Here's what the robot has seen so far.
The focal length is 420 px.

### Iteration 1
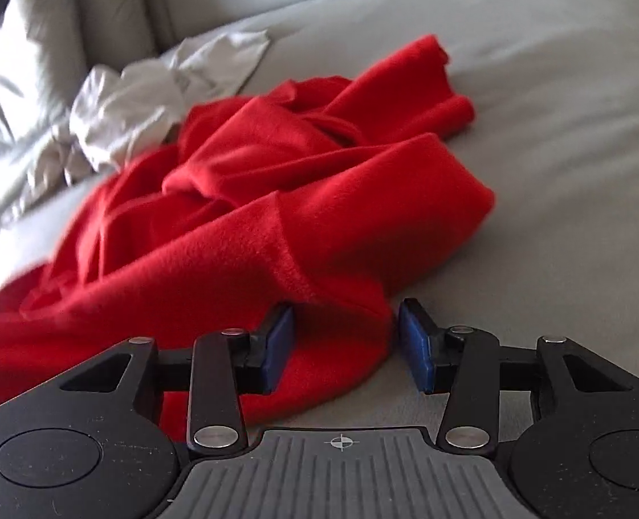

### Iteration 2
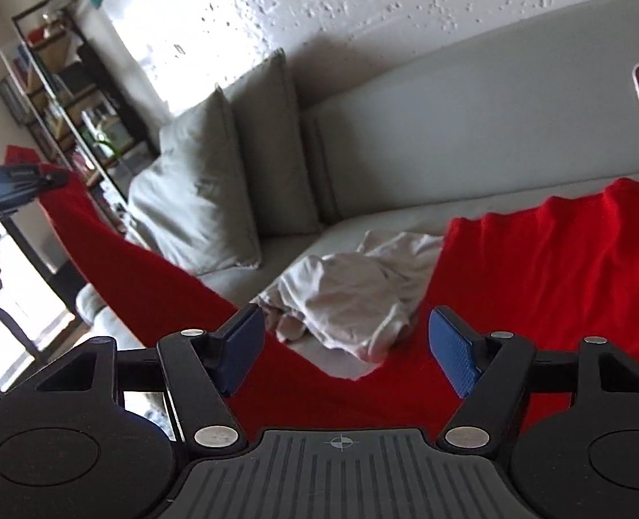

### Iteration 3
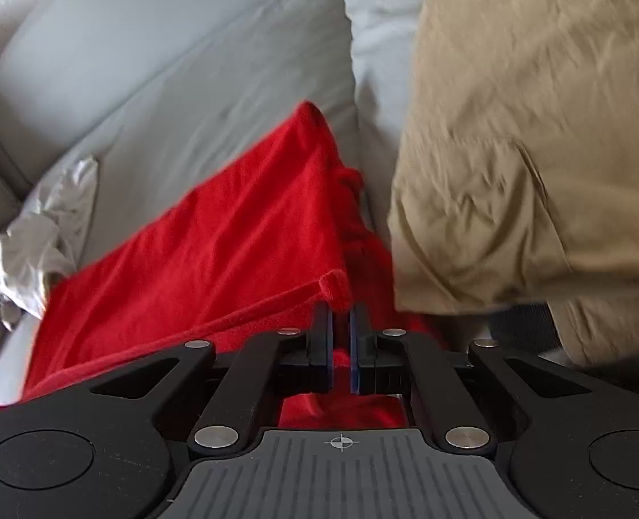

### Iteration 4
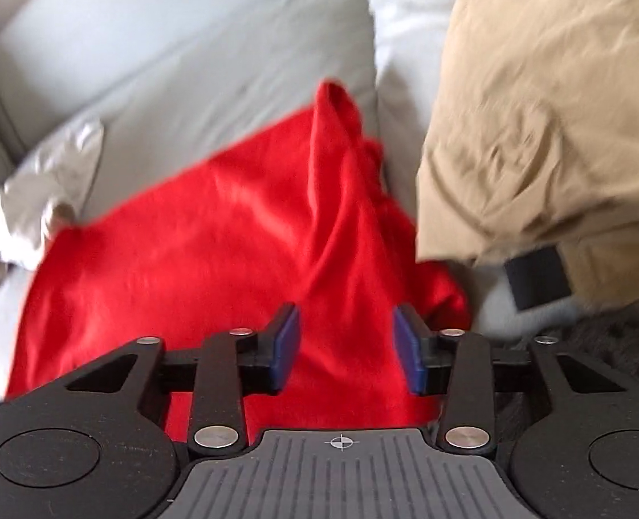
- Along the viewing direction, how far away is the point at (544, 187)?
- Approx. 14.8 centimeters
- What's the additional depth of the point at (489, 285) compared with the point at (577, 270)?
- Approx. 3.9 centimeters
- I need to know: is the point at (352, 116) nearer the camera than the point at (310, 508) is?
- Nope
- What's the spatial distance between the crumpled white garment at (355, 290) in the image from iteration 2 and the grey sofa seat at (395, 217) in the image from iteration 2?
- Approx. 28.2 centimeters
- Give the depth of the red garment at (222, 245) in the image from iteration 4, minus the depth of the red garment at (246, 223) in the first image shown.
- 16.1 centimeters
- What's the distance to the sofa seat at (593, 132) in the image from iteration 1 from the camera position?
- Approx. 19.7 centimeters
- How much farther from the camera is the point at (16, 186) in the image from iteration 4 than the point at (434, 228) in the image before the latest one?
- 34.5 centimeters
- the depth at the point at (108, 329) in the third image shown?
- Approx. 34.3 centimeters
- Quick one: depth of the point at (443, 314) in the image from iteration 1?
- Approx. 17.1 centimeters
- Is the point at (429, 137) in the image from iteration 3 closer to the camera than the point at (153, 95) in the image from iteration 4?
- Yep
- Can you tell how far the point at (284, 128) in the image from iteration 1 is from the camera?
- Approx. 18.3 centimeters
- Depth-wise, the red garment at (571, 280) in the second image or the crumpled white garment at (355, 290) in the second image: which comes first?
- The red garment
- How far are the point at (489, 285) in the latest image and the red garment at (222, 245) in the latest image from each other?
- Approx. 18.1 centimeters
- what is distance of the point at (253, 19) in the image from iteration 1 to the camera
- Approx. 59.4 centimeters
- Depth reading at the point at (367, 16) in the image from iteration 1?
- Approx. 40.6 centimeters
